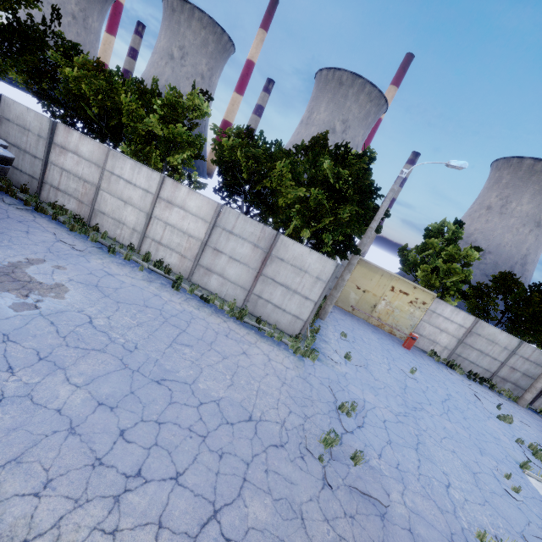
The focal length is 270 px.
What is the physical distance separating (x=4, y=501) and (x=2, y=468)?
468mm

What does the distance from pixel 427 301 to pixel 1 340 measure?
819 inches

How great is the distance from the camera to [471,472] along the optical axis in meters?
8.59

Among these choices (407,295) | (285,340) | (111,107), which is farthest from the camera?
(407,295)

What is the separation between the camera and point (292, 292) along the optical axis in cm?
1138

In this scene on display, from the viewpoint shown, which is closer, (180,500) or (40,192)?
(180,500)

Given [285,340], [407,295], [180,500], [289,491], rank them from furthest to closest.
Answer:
1. [407,295]
2. [285,340]
3. [289,491]
4. [180,500]

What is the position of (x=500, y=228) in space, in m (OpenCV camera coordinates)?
(63.93, -11.93, 75.62)

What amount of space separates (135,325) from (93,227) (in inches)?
284

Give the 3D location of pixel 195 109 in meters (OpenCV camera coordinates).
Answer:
(-3.83, -8.16, 13.71)

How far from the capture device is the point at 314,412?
309 inches

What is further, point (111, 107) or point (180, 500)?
point (111, 107)

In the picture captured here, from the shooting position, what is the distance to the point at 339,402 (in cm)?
877

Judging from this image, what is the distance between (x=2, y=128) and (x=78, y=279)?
10.1m

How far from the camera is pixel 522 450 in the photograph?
1171 cm

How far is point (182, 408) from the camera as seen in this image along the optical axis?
5.97m

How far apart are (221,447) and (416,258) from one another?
104ft

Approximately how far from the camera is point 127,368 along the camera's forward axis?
628 cm

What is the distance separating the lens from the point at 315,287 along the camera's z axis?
11.2 meters

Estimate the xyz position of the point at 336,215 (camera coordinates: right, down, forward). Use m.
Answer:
(3.17, -2.68, 13.08)

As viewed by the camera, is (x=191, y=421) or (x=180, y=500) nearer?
(x=180, y=500)

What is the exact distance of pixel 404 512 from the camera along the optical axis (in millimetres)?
6090

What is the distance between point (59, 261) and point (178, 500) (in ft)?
27.2
